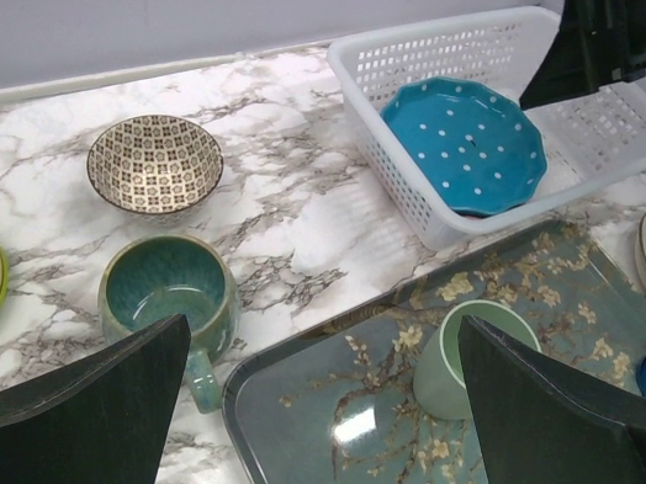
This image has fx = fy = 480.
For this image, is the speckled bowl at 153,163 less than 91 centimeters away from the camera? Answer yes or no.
yes
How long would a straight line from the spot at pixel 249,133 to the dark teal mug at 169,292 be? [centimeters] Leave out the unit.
22.7
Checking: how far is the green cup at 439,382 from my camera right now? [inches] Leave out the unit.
13.7
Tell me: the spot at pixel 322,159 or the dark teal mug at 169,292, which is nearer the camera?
dark teal mug at 169,292
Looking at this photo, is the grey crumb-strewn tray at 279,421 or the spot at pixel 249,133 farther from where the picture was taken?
spot at pixel 249,133
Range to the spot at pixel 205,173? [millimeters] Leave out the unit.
482
